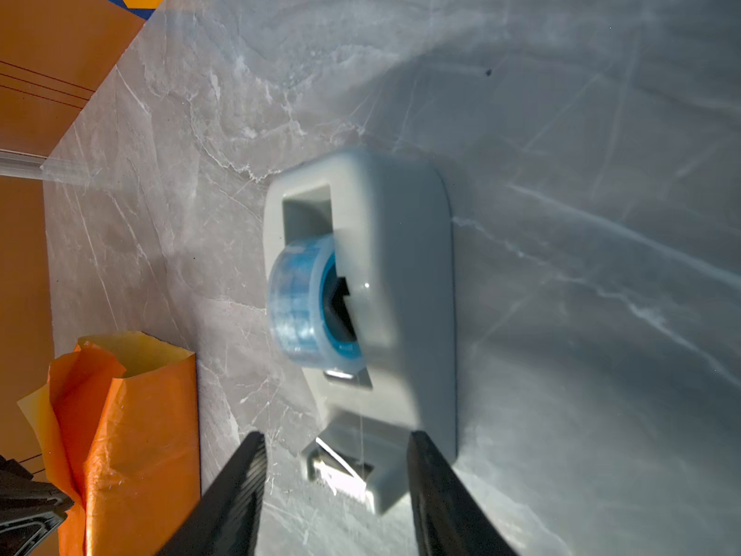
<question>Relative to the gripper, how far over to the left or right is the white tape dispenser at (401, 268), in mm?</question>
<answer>20 to the right</answer>
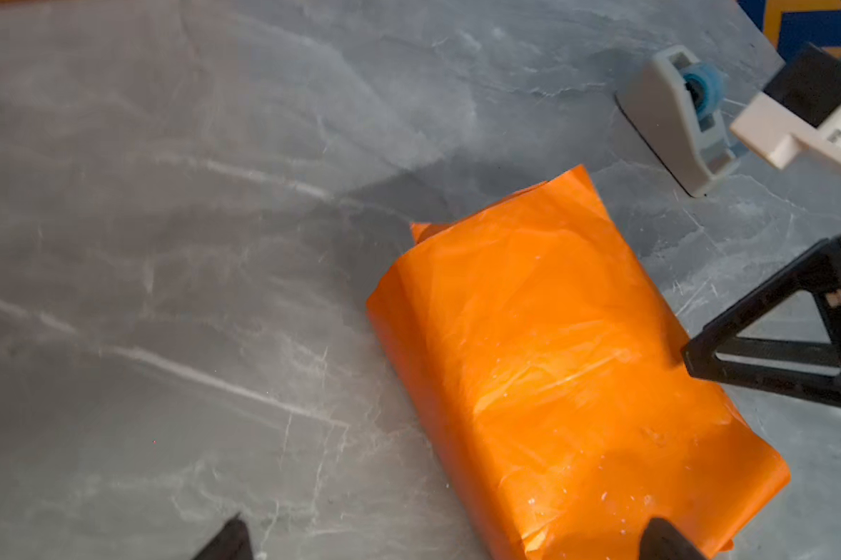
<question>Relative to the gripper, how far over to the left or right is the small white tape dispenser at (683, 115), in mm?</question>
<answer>194 to the right</answer>
